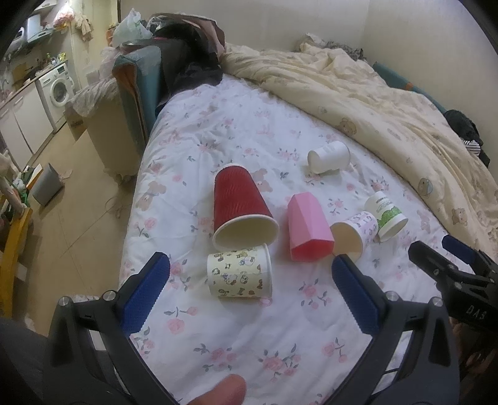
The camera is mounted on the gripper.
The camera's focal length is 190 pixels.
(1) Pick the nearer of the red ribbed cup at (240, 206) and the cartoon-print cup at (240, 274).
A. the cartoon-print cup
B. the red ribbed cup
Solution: A
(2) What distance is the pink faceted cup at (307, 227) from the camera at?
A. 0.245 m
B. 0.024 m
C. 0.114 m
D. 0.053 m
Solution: A
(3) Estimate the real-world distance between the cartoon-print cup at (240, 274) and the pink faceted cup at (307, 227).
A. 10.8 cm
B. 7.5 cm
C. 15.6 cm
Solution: A
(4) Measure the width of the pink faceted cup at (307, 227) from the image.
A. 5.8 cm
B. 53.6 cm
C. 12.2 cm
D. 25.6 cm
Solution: A
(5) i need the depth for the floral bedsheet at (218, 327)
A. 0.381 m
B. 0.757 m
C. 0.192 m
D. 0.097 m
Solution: C
